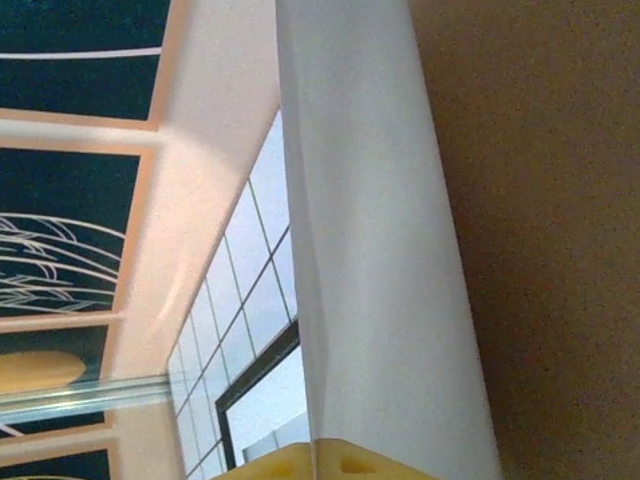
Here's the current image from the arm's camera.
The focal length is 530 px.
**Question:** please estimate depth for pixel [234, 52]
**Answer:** 43.2 centimeters, roughly.

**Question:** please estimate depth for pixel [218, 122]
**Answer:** 48.9 centimeters, roughly.

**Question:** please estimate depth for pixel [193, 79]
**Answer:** 44.2 centimeters, roughly.

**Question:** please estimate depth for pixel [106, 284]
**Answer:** 65.9 centimeters, roughly.

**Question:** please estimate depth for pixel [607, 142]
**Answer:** 21.5 centimeters, roughly.

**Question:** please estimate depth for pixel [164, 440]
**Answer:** 91.8 centimeters, roughly.

